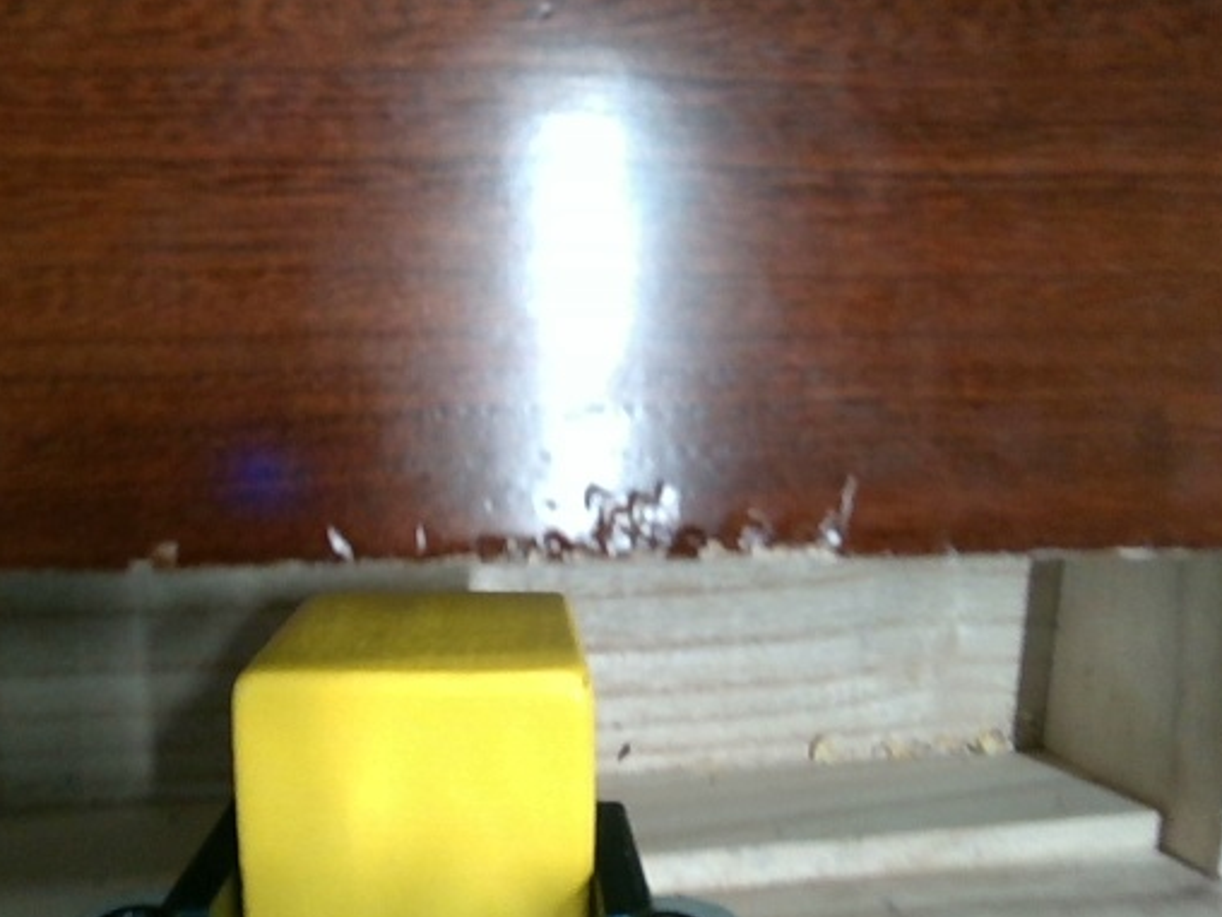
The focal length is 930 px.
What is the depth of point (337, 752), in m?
0.131
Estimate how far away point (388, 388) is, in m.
0.116
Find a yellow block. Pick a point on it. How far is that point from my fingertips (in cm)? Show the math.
Where the fingertips would meet: pixel (433, 853), depth ~ 16.4 cm
Yellow block: pixel (410, 728), depth ~ 13.1 cm
Forward = object depth - fingertip depth = 13.1 - 16.4 = -3.3 cm
Right of the fingertips ~ -0.1 cm
Down from the fingertips ~ -3.0 cm
Distance = sqrt(forward**2 + right**2 + down**2) = sqrt((-3.3)**2 + (-0.1)**2 + (-3.0)**2) = 4.5 cm
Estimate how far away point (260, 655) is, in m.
0.139
